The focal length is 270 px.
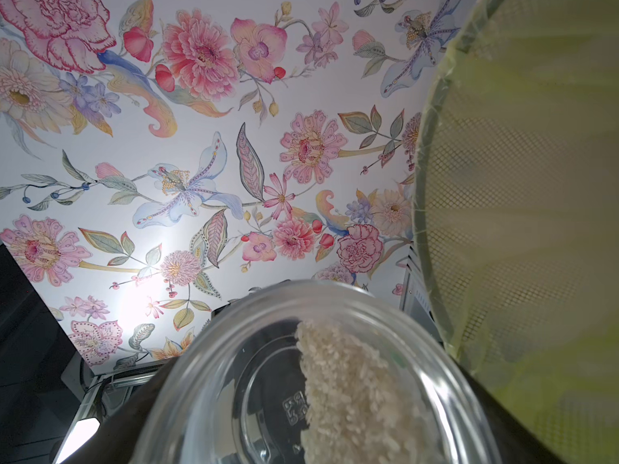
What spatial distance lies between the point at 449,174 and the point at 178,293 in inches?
27.96

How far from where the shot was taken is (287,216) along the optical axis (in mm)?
665

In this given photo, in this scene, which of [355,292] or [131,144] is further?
[131,144]

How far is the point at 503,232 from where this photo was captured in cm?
20.7

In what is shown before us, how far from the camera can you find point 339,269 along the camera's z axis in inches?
30.70

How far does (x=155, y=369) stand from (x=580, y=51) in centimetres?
102.9

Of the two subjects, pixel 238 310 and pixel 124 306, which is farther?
pixel 124 306

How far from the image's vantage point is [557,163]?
7.71 inches

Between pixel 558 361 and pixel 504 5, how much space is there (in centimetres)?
18.4

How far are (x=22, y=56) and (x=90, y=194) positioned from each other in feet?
0.76

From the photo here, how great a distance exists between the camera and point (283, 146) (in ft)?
1.89

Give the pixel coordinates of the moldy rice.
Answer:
(345, 391)

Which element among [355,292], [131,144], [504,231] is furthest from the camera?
[131,144]

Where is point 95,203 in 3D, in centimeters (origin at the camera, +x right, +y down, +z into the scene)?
(-44.6, -5.6, 56.1)

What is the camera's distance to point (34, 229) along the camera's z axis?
22.20 inches

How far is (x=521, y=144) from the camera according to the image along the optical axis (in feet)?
0.61

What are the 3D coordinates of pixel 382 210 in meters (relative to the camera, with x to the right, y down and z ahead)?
(0.189, -0.054, 0.704)

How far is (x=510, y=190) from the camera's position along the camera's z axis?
202 mm
